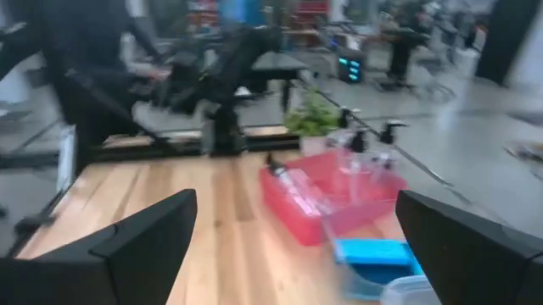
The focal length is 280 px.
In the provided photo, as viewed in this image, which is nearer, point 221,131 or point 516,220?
point 221,131

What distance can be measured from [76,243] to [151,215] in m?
0.020

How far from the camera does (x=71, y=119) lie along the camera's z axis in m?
0.677

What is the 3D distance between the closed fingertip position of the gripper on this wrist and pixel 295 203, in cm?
36.7

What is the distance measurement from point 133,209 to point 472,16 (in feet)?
15.058

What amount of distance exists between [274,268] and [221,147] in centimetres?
35.2

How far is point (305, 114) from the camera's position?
711mm

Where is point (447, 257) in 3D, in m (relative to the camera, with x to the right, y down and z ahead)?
(0.052, 0.031, 0.081)

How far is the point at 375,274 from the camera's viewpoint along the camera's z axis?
1.319 ft

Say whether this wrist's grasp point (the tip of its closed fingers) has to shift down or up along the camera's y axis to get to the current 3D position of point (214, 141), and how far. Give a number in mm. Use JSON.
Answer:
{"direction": "up", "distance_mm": 47}

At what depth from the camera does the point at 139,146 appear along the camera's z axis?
0.685 metres

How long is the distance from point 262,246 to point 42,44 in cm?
62.2

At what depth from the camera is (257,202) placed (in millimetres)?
550

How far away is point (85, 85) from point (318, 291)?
66.1 cm

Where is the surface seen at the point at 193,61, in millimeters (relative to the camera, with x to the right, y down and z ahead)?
(-171, -201, 604)

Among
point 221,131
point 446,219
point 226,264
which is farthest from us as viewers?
point 221,131

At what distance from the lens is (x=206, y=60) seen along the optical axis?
2.106 ft

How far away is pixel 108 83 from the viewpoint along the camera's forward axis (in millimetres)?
664

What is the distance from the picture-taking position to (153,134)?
0.736 metres

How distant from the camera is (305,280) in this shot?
0.414 meters

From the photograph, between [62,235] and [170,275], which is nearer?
[170,275]

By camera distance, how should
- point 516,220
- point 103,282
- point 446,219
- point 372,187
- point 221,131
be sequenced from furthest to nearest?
point 516,220
point 221,131
point 372,187
point 446,219
point 103,282

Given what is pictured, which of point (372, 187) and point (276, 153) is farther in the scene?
point (276, 153)

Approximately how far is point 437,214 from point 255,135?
689 mm

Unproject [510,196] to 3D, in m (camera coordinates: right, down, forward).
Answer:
(1.826, 0.328, 2.090)

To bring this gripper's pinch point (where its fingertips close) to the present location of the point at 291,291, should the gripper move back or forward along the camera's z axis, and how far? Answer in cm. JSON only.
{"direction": "forward", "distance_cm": 29.2}

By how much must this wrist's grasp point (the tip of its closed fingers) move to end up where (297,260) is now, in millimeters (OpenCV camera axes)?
(32, 154, 334)
